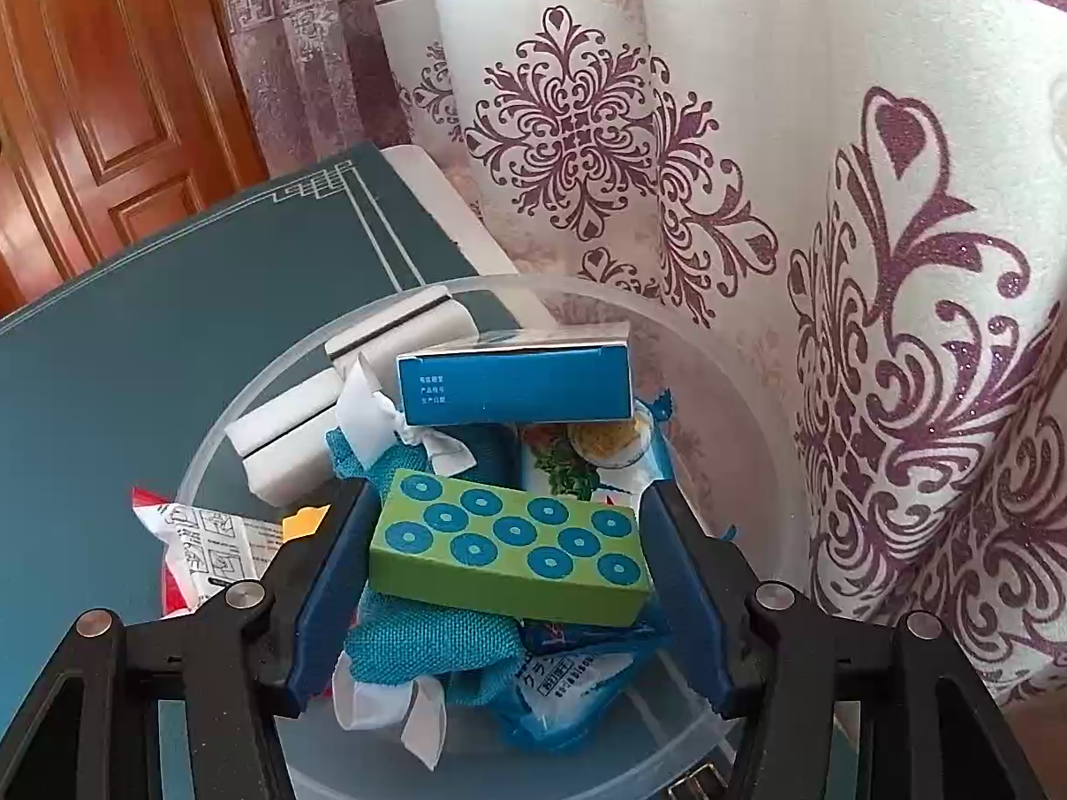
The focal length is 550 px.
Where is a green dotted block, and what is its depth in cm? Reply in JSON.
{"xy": [450, 542], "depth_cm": 10.5}
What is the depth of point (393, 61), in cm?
45.1
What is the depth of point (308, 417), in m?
0.188
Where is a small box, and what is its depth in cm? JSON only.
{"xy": [572, 371], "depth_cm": 13.7}
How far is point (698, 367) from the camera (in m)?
0.204
